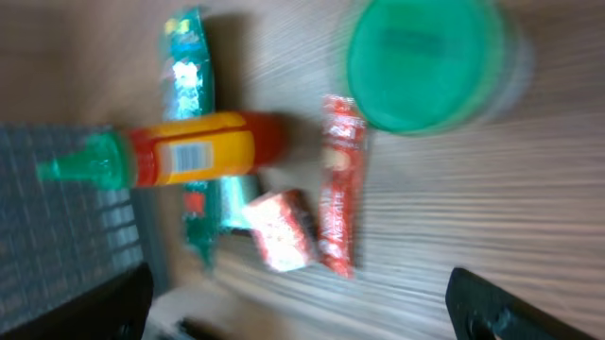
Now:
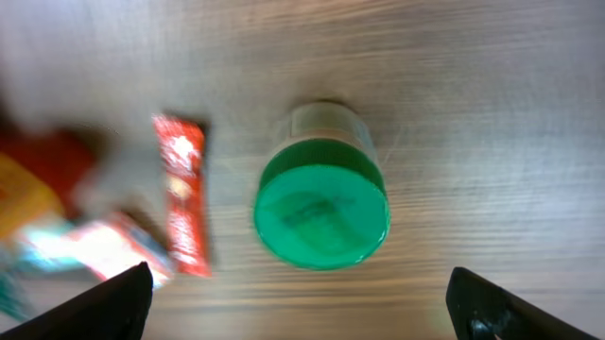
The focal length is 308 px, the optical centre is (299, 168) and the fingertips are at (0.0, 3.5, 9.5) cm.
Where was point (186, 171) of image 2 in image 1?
[348, 142]
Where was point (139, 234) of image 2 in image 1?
[300, 212]
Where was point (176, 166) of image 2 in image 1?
[340, 138]
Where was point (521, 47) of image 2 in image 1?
out of view
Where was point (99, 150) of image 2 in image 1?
[292, 135]
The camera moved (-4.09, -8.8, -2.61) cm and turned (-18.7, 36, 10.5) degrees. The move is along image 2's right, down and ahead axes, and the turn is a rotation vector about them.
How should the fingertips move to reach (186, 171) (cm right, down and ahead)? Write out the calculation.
Match in image 1: (348, 142)
Lens distortion: small
With the camera's turn undone = (348, 142) rotated by (18.7, -36, -10.5) degrees = (117, 31)
Parallax in y = 31 - 171 = -140 px
Pixels from centre = 31 - 168 = -137 px
Depth = (focal length * move down - pixels from centre * move ahead) / parallax = (308 * (-8.8) - (-137) * (-2.61)) / (-140) = (-2710.4 - 357.57) / (-140) = -3067.97 / (-140) = 21.9 cm
Right of the camera = (x - centre x) * depth / focal length = (186 - 299) * 21.9 / 308 = -8.0 cm
Down from the camera = (y - centre y) * depth / focal length = (171 - 168) * 21.9 / 308 = 0.2 cm
From the fingertips = (right, down, depth) - fingertips = (-8.0, 0.2, 21.9) - (0.0, 3.5, 9.5) = (-8.0, -3.3, 12.4) cm
Is that point where the fingertips would close? no
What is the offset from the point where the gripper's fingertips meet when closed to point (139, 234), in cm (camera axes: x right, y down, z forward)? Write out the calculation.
Match in image 1: (300, 212)
Lens distortion: small
With the camera's turn undone = (300, 212) rotated by (18.7, -36, -10.5) degrees = (75, 126)
Parallax in y = 126 - 234 = -108 px
Pixels from centre = 126 - 168 = -42 px
Depth = (focal length * move down - pixels from centre * move ahead) / parallax = (308 * (-8.8) - (-42) * (-2.61)) / (-108) = (-2710.4 - 109.62) / (-108) = -2820.02 / (-108) = 26.1 cm
Right of the camera = (x - centre x) * depth / focal length = (139 - 299) * 26.1 / 308 = -13.6 cm
Down from the camera = (y - centre y) * depth / focal length = (234 - 168) * 26.1 / 308 = 5.6 cm
From the fingertips = (right, down, depth) - fingertips = (-13.6, 5.6, 26.1) - (0.0, 3.5, 9.5) = (-13.6, 2.1, 16.6) cm
Is that point where the fingertips would close? no
